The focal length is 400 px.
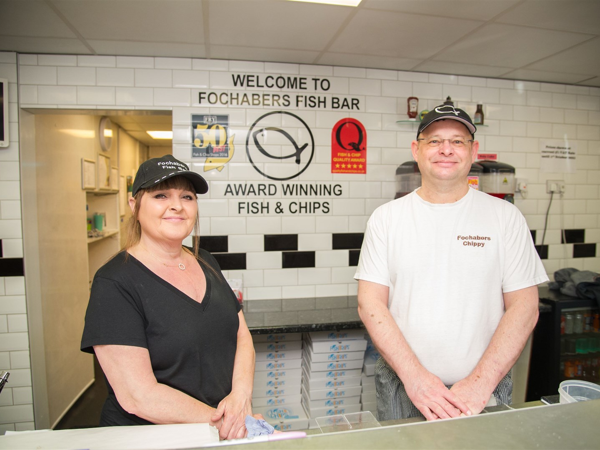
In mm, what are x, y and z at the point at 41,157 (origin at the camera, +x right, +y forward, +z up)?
(-1914, 3009, 503)

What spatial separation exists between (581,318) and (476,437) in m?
2.99

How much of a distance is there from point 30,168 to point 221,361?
7.59 ft

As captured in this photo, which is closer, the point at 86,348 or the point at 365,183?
the point at 86,348

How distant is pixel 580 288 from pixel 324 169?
210cm

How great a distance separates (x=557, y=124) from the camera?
338cm

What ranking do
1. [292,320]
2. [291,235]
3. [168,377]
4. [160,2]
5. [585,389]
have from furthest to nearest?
1. [291,235]
2. [292,320]
3. [160,2]
4. [168,377]
5. [585,389]

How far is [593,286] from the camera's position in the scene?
113 inches

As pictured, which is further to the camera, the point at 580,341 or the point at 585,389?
the point at 580,341

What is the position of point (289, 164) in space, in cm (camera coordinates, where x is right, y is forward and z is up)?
(-8, 300, 46)

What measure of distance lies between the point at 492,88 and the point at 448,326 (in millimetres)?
2548

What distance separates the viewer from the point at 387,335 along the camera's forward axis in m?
1.47

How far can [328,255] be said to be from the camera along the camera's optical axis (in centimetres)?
309

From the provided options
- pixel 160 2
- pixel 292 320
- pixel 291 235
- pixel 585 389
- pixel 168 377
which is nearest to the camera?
pixel 585 389

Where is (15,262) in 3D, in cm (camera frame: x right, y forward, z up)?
(-191, 273, -25)

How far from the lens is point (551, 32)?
2346mm

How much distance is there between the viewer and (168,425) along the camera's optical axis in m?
0.89

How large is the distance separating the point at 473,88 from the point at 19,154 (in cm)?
340

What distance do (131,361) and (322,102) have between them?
235 cm

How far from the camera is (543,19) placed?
2188 mm

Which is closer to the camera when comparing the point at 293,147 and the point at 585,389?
the point at 585,389

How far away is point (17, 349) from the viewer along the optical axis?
2753mm

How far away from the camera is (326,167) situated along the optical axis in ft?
10.0
